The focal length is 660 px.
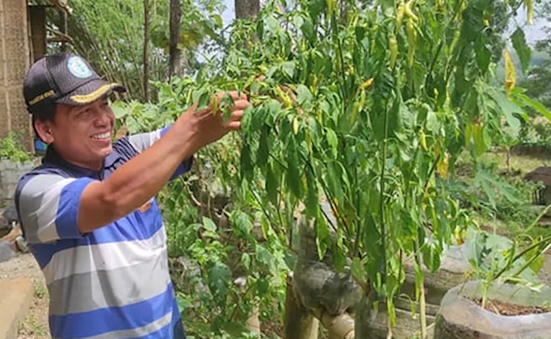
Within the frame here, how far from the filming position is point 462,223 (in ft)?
6.36

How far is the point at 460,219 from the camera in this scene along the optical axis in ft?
6.30

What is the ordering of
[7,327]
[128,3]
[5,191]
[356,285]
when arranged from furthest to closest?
[128,3], [5,191], [7,327], [356,285]

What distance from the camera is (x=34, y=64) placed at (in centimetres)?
183

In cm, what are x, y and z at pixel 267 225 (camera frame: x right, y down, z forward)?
(-3, 23, 265)

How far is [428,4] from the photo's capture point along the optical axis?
5.24 feet

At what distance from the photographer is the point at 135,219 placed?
1892 millimetres

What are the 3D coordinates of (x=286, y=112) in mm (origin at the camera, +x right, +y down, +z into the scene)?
(23, -122, 1424)

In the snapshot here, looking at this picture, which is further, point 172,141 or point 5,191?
point 5,191

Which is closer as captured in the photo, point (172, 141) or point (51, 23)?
point (172, 141)

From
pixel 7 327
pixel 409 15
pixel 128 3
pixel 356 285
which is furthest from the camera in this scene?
pixel 128 3

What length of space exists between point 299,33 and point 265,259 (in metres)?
1.03

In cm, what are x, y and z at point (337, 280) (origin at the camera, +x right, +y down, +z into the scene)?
(24, 42, 253)

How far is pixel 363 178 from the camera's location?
173cm

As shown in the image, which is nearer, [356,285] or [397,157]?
[397,157]

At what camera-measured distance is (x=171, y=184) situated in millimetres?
3024

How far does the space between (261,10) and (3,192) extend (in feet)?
26.2

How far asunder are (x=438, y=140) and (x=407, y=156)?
0.11m

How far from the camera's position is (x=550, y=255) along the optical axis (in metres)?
9.41

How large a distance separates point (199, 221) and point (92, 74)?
166 cm

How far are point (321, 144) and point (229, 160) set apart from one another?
120cm

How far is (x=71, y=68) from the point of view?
176 centimetres

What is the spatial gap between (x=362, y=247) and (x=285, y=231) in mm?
859
